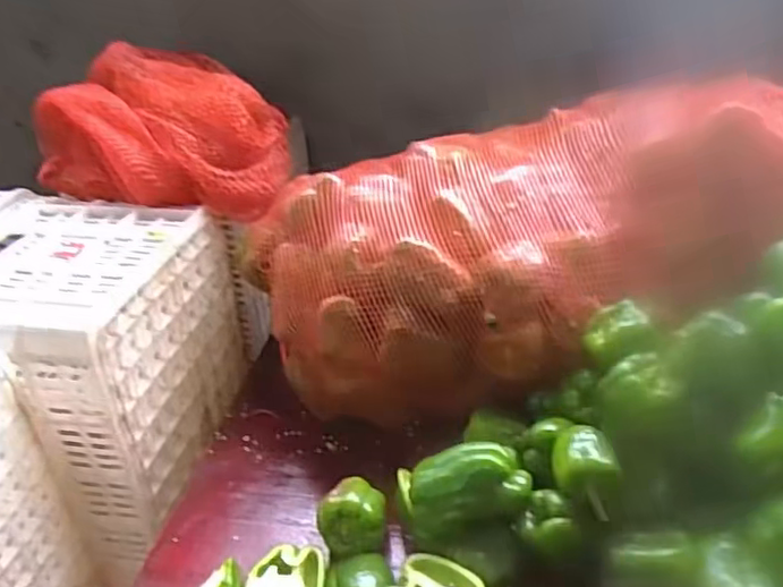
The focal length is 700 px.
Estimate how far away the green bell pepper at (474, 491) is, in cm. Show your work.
Opposite edges: (405, 510), (529, 474)
Actual size ≈ 12.3 cm
Size in pixels = √((529 − 405)² + (510 − 474)²) = 129 px
Depth = focal length × actual size / size in pixels = 700 × 12.3 / 129 = 66.7 cm
